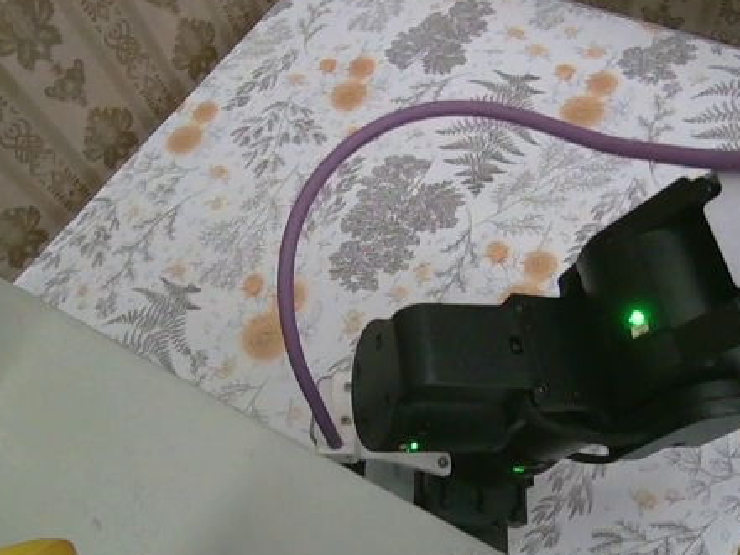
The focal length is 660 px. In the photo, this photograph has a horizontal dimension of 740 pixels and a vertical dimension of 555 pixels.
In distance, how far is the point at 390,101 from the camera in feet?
2.258

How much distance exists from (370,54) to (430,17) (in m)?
0.081

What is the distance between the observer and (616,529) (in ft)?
1.431

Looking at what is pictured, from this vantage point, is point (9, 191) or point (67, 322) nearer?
point (67, 322)

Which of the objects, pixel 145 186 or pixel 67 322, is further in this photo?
pixel 145 186

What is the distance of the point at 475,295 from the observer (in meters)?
0.553

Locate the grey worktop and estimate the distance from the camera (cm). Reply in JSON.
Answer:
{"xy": [188, 508], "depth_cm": 14.4}

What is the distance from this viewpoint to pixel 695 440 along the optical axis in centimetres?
24.7

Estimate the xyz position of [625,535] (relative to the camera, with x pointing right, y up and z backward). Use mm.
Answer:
(177, -179, -433)

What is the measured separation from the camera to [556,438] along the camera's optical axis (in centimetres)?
27.3

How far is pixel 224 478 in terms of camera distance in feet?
0.479

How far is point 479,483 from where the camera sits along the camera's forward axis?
0.348m

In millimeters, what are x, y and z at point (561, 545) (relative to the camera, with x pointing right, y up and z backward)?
(134, -187, -438)

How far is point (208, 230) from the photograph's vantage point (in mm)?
647

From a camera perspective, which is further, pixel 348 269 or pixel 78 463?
pixel 348 269

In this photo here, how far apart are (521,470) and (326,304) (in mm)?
284

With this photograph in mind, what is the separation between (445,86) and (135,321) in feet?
1.261

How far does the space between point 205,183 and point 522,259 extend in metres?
0.330
